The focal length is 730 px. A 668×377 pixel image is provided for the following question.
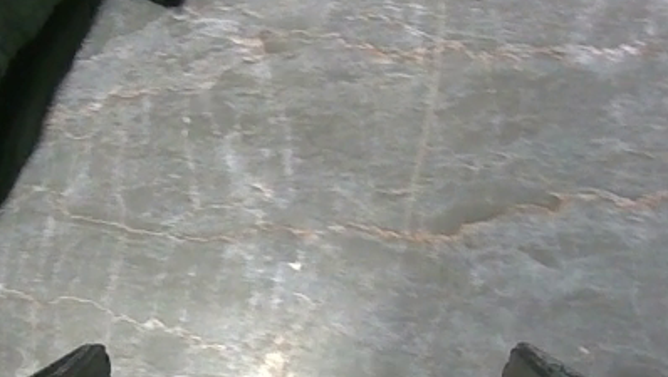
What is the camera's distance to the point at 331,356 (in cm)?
22.4

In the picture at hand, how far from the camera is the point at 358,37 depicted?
0.25 meters

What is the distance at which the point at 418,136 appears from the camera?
9.29 inches

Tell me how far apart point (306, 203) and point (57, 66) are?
0.12m

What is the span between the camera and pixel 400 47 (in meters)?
0.25

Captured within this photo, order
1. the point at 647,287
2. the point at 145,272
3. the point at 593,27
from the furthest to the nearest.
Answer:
the point at 145,272 → the point at 593,27 → the point at 647,287

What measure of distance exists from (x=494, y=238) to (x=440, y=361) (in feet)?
0.13

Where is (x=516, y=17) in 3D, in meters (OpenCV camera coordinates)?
(0.057, -0.053, 0.238)

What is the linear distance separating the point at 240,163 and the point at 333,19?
0.192 ft

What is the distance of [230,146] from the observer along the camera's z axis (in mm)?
254

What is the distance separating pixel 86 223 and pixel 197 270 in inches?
1.95

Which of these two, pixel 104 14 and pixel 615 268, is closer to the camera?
pixel 615 268

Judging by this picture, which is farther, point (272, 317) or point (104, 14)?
point (104, 14)

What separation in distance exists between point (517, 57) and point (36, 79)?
0.18 m

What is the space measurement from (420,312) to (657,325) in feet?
0.22

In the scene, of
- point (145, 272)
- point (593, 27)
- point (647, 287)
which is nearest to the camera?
point (647, 287)

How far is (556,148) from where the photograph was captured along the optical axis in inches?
8.76

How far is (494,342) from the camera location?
0.21 meters

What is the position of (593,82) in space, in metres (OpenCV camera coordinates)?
(0.078, -0.031, 0.225)

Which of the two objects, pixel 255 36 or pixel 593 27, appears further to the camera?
pixel 255 36

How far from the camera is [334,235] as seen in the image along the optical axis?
0.770ft

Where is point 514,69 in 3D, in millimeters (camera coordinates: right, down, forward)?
(56, -36, 233)

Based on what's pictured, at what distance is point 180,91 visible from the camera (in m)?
0.27
